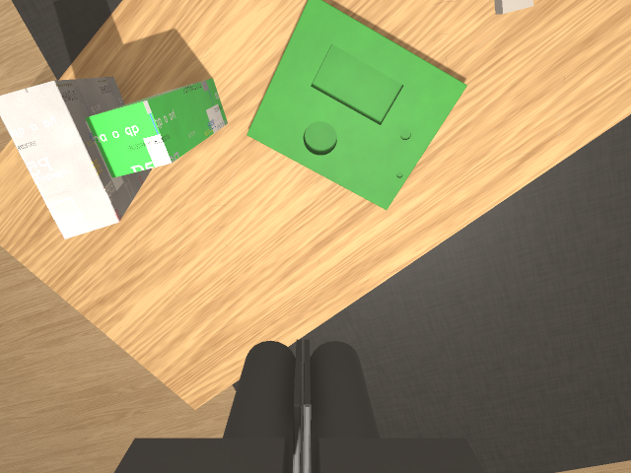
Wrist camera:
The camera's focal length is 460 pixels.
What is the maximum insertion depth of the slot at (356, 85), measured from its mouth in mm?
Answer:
8
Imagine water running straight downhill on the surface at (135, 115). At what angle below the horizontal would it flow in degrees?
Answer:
0
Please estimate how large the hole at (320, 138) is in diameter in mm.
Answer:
32
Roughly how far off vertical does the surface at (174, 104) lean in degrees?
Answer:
0
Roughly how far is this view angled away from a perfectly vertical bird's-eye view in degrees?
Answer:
25
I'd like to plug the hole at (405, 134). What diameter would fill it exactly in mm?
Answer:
10
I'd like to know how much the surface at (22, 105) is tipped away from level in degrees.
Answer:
18
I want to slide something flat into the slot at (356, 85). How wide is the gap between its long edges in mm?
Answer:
40
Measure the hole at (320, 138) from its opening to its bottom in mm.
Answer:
12
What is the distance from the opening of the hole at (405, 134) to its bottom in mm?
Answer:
3
